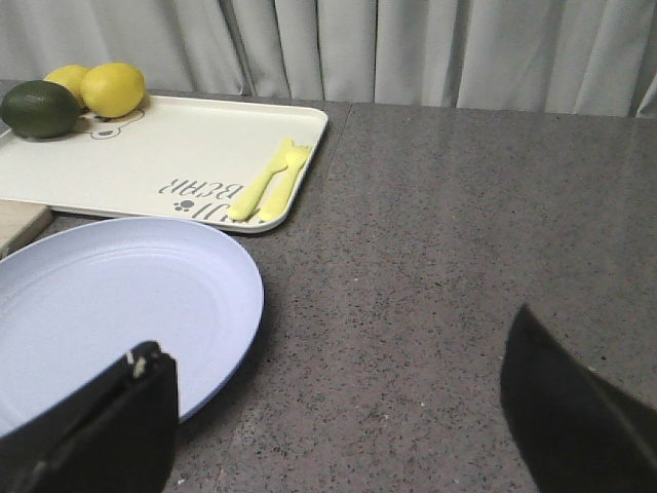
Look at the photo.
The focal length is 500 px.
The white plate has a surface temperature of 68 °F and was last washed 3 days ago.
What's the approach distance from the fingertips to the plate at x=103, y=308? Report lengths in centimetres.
25.3
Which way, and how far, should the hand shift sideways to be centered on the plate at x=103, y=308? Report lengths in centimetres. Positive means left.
+17.8
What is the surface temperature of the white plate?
The white plate's surface temperature is 68 °F.
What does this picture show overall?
A speckled dark tabletop holds a plain white plate and a pale tray with utensils and fruit-like items, with dark gripper fingers in the foreground.
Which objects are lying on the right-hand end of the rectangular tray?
Two pale yellow utensils
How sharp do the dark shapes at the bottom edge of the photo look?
They look blurry and out of focus.
